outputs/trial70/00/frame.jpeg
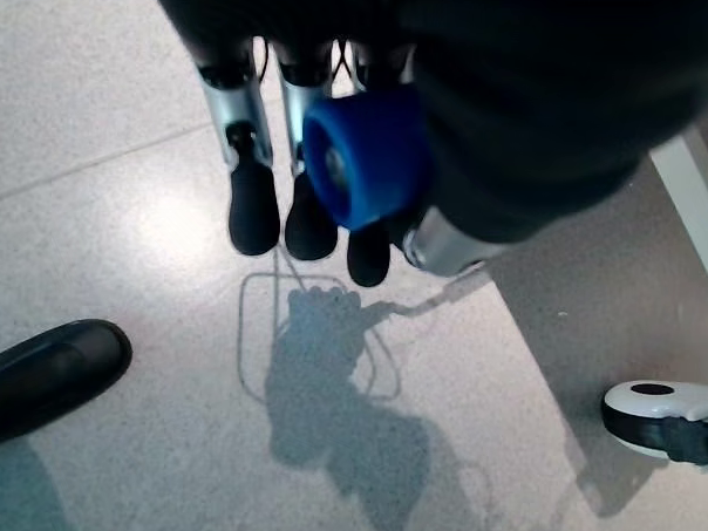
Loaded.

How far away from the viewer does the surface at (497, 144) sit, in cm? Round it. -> 7
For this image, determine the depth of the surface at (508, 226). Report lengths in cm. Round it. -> 8
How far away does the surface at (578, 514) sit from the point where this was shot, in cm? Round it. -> 45
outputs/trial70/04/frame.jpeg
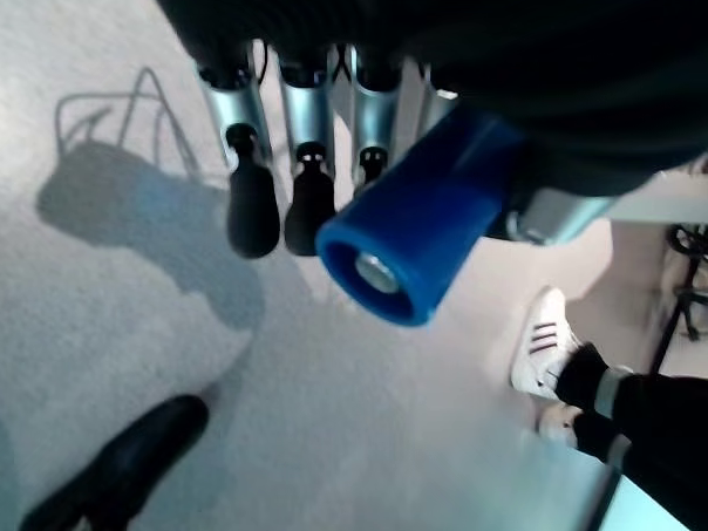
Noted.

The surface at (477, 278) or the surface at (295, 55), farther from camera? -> surface at (477, 278)
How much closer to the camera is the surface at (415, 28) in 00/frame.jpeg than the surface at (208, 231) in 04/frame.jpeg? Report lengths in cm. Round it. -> 38
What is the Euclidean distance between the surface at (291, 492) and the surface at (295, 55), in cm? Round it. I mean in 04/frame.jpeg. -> 57
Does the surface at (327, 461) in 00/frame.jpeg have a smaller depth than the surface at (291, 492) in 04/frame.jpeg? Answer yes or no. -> yes
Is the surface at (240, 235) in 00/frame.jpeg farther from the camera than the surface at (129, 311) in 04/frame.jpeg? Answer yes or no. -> no
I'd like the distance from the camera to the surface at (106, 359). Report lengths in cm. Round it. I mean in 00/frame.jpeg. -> 34
